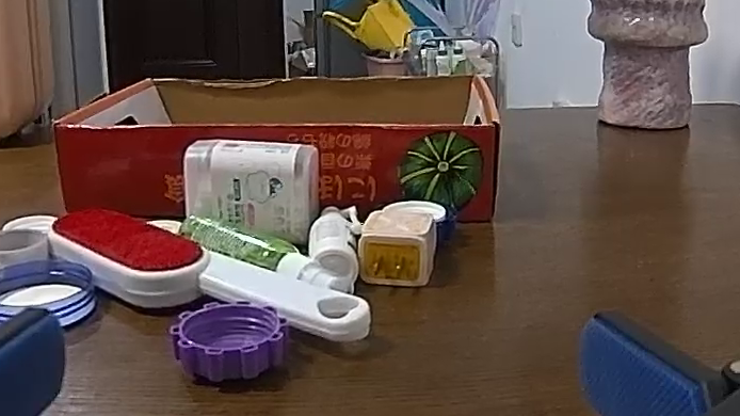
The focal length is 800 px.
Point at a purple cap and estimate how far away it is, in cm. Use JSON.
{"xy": [230, 341], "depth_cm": 35.2}
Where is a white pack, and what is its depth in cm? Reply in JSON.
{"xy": [250, 187], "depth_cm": 51.1}
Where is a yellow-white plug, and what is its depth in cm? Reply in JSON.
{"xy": [396, 251], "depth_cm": 44.8}
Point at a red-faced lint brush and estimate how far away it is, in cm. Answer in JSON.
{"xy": [129, 249], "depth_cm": 43.9}
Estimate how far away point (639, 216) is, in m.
0.56
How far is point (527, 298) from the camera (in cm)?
43.0
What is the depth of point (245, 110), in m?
0.78
